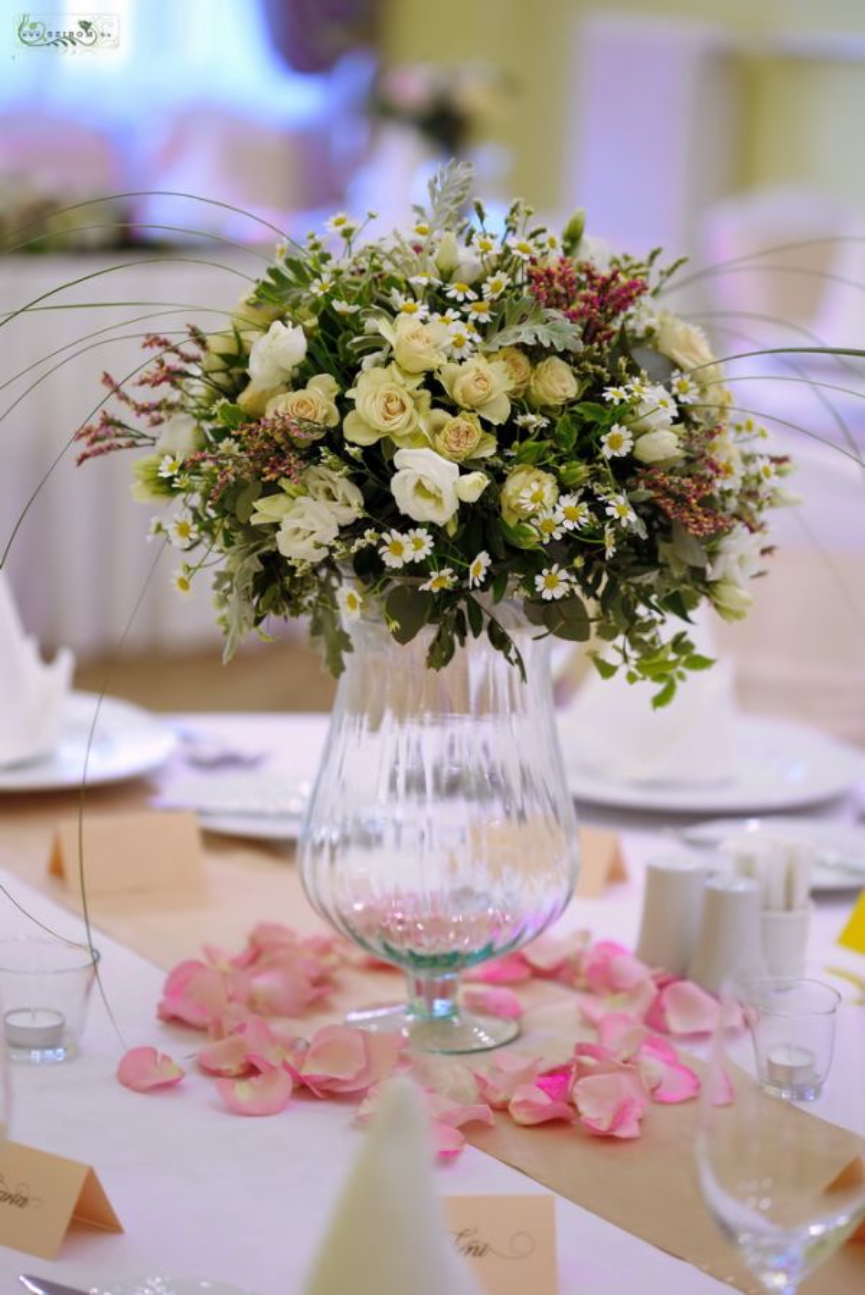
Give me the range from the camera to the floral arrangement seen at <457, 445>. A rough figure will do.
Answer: About 1.5 m
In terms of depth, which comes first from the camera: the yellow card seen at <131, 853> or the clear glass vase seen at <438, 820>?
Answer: The clear glass vase
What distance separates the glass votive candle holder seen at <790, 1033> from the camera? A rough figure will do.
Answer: About 1.4 m
